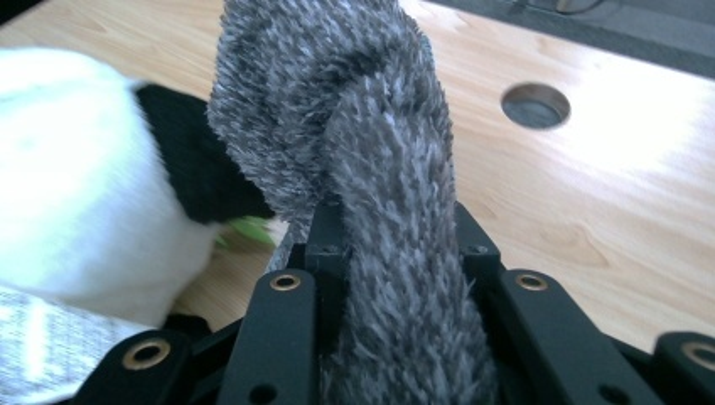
the point at [589, 188] depth (from camera) (mm): 237
the cloth at [338, 110] distance from the point at [486, 51] (mm): 272
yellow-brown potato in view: no
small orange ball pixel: can't see any small orange ball
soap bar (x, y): not visible
